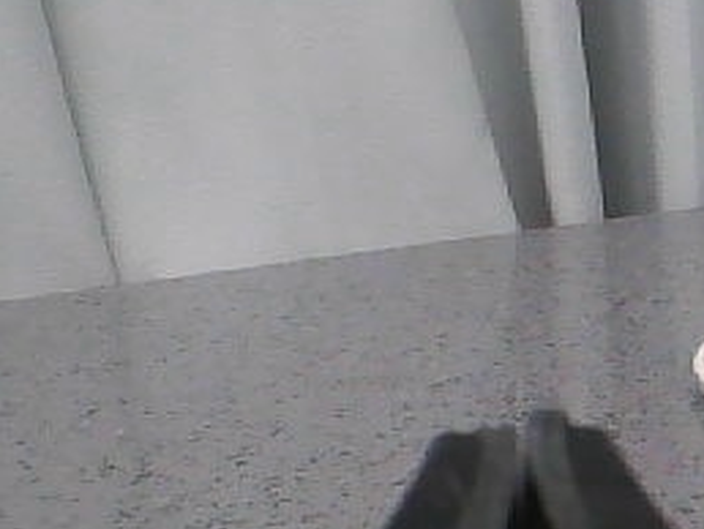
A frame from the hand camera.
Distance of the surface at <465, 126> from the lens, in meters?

0.635m

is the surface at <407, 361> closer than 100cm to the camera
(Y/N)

Y

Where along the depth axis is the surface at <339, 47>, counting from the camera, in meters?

0.620m

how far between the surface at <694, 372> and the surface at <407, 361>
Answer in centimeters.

10.7cm

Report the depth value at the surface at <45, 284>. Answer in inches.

25.3in

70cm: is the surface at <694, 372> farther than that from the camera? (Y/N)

N

